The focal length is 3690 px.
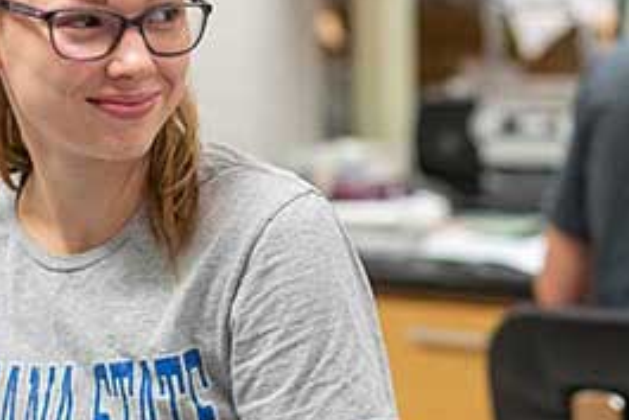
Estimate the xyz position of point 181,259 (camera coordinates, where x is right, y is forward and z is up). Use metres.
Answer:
(-0.11, 2.94, -0.04)

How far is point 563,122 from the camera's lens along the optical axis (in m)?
5.96

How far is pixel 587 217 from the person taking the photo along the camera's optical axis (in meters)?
4.77

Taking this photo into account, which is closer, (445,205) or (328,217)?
(328,217)

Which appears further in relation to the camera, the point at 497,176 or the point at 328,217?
the point at 497,176

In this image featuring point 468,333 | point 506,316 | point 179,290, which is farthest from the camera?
point 468,333

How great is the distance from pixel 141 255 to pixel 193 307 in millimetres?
86

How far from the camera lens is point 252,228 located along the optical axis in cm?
290

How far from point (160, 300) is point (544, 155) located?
3123mm

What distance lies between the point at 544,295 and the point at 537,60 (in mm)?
1508

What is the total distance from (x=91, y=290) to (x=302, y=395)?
0.75 feet

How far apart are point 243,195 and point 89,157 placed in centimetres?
13

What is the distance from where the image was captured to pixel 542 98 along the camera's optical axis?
19.8 feet

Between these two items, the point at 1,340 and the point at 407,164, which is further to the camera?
the point at 407,164

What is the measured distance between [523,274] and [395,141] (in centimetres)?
139

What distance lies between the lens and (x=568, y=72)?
6.26 m

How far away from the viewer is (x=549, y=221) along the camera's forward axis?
15.9 feet

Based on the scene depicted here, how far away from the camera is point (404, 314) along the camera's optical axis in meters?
5.33

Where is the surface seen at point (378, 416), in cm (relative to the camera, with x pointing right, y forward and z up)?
(5, 285, -16)

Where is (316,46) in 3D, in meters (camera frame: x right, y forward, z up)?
(0.00, 6.06, 0.27)

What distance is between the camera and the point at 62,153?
9.77ft

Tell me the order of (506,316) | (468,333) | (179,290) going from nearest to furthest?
1. (179,290)
2. (506,316)
3. (468,333)

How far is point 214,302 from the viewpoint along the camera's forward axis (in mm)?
2906
